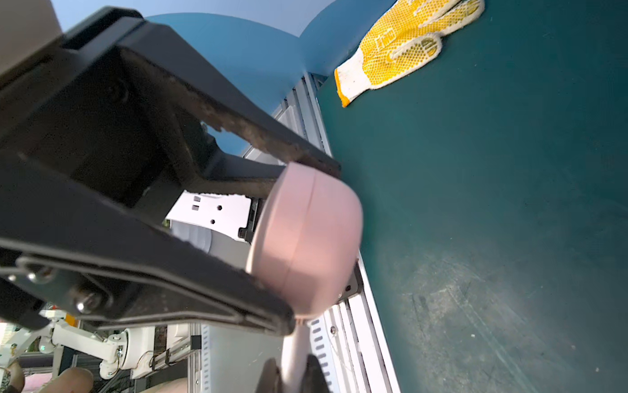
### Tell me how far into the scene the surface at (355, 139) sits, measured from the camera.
0.487 m, roughly.

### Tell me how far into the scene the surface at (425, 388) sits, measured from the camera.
0.328 m, roughly.

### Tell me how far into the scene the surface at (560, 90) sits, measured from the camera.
0.307 m, roughly.

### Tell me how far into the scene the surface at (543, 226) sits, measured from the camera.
0.292 m, roughly.

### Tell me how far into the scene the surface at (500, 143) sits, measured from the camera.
0.334 m, roughly.

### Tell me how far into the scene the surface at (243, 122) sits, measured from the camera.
0.100 m, roughly.

